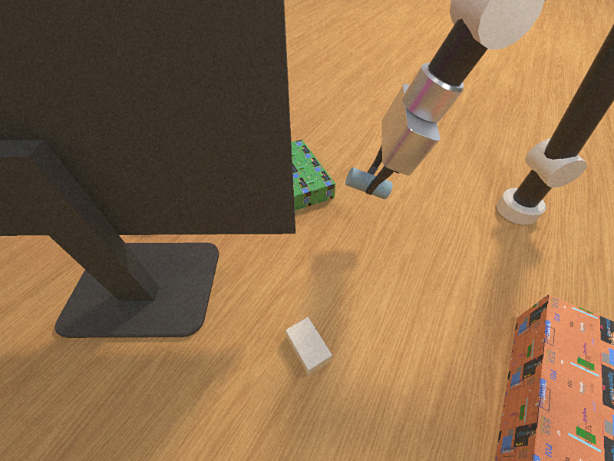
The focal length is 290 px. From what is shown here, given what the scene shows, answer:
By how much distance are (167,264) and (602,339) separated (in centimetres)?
61.5

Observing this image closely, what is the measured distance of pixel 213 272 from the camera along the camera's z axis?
1.623ft

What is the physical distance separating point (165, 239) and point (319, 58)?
91.1cm

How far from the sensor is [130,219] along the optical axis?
354 mm

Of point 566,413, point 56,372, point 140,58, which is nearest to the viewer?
point 140,58

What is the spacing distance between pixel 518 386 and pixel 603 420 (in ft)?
0.247

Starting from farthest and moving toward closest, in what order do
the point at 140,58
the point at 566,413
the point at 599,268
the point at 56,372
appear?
the point at 599,268, the point at 56,372, the point at 566,413, the point at 140,58

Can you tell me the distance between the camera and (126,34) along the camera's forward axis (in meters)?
0.206

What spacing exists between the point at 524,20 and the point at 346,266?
37.5cm

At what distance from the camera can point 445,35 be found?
1246 millimetres

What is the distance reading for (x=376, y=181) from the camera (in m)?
0.439

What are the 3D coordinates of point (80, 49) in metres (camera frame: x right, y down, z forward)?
(-0.164, -0.131, 0.213)

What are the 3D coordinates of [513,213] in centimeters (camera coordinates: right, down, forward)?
(39.1, -3.3, 55.9)

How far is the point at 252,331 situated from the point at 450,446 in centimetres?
28.7

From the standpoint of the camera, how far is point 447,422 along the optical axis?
365 millimetres

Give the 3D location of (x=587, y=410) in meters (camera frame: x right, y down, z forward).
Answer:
(0.291, 0.187, 0.306)

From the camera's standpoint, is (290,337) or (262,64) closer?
(262,64)

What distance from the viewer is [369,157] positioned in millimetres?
710

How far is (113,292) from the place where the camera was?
1.439 ft

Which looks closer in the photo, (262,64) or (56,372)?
(262,64)

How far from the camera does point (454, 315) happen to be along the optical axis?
17.86 inches

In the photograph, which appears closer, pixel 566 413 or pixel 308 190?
pixel 566 413

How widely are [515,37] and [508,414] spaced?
0.416 metres
